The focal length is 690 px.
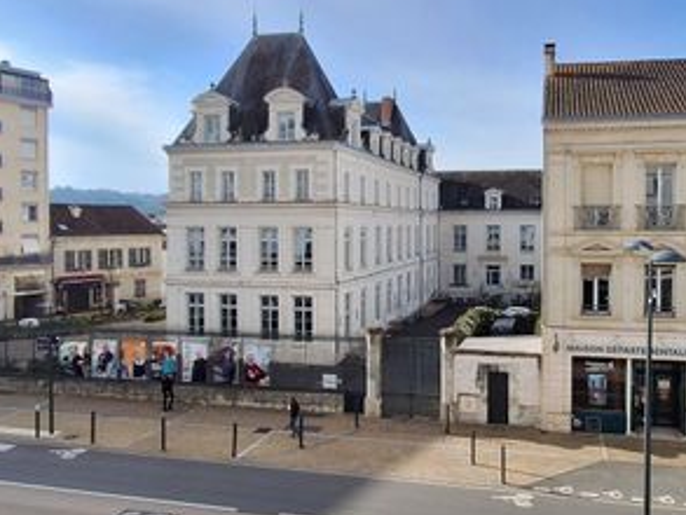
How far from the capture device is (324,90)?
32637 millimetres

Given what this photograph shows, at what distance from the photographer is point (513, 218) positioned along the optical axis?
4781 centimetres

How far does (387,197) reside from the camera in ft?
121

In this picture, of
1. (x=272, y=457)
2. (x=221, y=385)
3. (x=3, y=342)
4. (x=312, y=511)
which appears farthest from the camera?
(x=3, y=342)

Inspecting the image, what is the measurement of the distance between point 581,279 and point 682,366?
3678 mm

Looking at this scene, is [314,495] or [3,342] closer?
[314,495]

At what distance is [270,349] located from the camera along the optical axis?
974 inches

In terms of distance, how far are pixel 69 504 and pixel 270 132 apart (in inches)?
731

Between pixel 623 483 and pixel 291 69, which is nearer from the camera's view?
pixel 623 483

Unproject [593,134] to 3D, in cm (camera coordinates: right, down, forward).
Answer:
(715, -350, 1886)

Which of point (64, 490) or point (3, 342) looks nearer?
point (64, 490)

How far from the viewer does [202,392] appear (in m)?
23.4

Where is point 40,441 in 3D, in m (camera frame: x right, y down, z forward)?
(-7.80, 4.80, 19.54)

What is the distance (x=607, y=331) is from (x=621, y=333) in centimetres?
39

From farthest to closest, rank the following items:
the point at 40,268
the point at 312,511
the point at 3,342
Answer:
the point at 40,268 > the point at 3,342 > the point at 312,511

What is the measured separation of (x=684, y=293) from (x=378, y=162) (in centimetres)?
1884

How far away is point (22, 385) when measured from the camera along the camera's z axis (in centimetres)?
2525

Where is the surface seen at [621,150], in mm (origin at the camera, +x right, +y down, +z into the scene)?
(7914, -3019, 18697)

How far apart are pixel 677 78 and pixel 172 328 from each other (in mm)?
23121

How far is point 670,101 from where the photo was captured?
18546 mm

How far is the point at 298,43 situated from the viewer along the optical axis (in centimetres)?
3300

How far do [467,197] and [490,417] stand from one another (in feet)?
103

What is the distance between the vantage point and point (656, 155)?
18428mm
